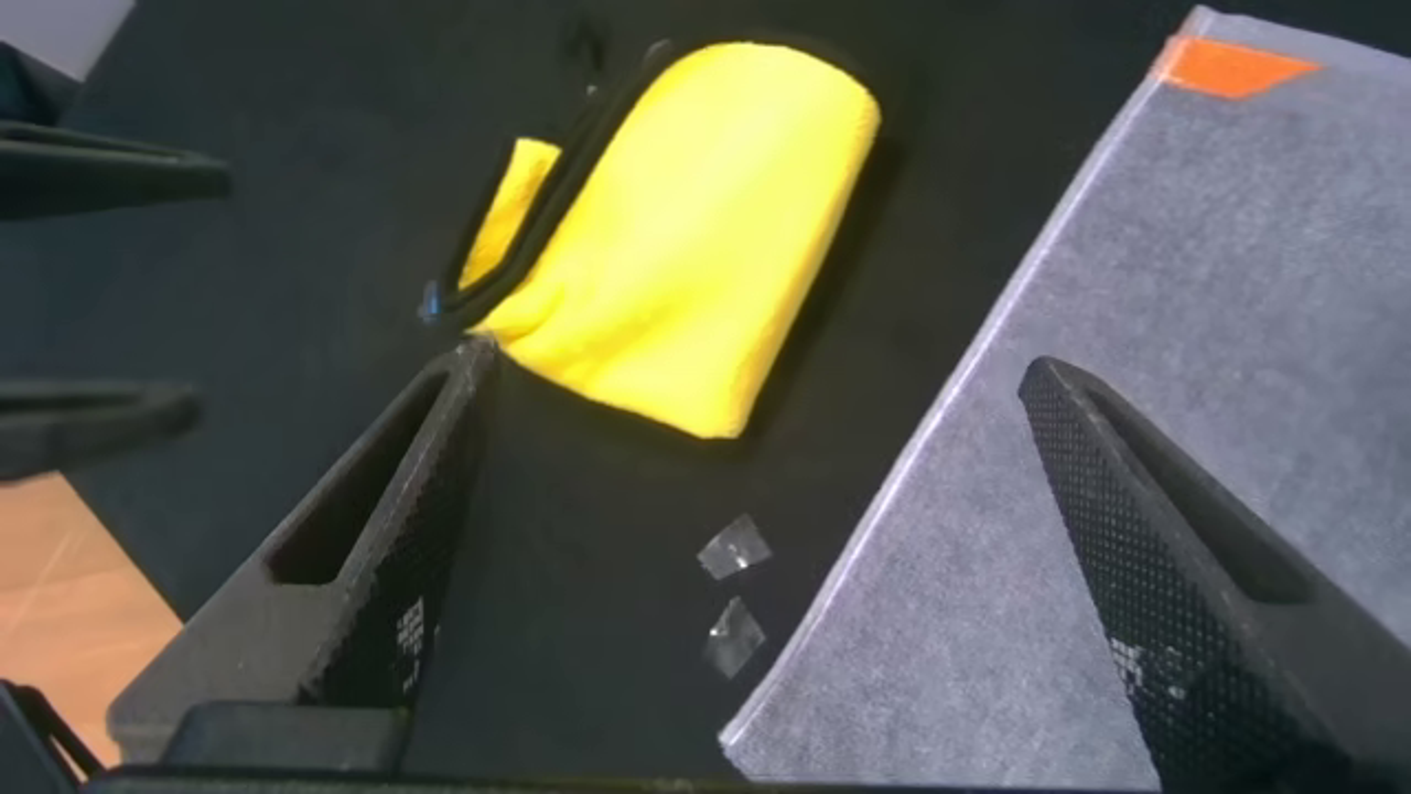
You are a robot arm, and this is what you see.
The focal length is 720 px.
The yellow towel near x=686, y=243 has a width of 103 mm.
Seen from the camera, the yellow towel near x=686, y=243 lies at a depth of 278 mm.
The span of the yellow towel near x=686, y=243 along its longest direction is 157 mm.
